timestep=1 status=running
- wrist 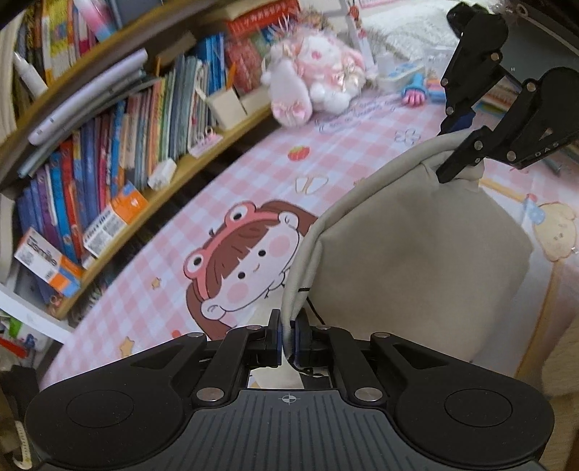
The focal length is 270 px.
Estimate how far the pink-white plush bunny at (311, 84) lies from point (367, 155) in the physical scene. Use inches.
7.1 inches
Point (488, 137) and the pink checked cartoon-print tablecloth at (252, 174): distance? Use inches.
14.1 inches
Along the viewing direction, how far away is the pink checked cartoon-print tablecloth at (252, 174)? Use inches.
16.9 inches
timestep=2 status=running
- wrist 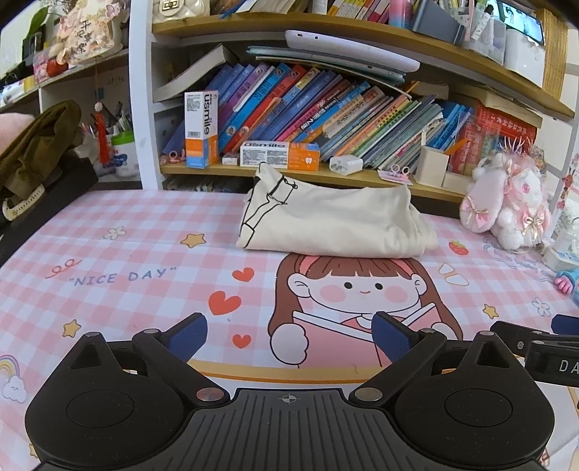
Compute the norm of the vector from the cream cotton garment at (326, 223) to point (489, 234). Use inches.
14.1 inches
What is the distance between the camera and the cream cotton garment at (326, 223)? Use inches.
12.4 inches
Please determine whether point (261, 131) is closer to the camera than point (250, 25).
no
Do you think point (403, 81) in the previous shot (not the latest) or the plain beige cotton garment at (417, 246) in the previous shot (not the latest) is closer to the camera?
the plain beige cotton garment at (417, 246) in the previous shot (not the latest)
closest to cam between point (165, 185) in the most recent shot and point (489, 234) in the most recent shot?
point (489, 234) in the most recent shot
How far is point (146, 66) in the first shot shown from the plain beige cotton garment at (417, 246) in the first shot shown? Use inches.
21.3 inches
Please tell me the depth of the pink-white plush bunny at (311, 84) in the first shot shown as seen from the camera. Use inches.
16.2 inches
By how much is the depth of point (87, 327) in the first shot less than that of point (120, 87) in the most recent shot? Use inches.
8.1 inches
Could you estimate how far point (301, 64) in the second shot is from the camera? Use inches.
16.5 inches
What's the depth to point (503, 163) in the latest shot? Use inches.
14.6 inches
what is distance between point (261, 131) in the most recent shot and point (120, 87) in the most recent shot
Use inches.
20.6 inches
